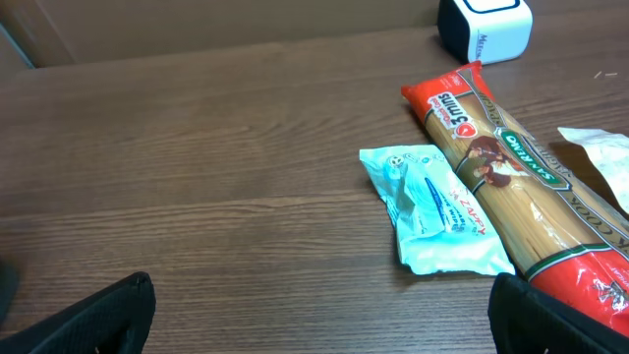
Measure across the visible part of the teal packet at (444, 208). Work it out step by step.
Actual size ≈ 6.7 cm
Edges: (396, 228), (474, 197)
Apparent size = √((474 − 396)² + (228 − 197)²) = 84 px
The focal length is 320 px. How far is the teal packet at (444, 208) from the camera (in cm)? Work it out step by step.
Distance from the camera = focal length × actual size ÷ apparent size = 320 × 6.7 ÷ 84 = 25.5 cm
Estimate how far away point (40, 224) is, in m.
0.316
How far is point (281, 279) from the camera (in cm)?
25.0
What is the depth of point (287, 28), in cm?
59.0
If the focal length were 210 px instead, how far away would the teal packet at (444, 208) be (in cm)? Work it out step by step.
Distance from the camera = focal length × actual size ÷ apparent size = 210 × 6.7 ÷ 84 = 16.8 cm
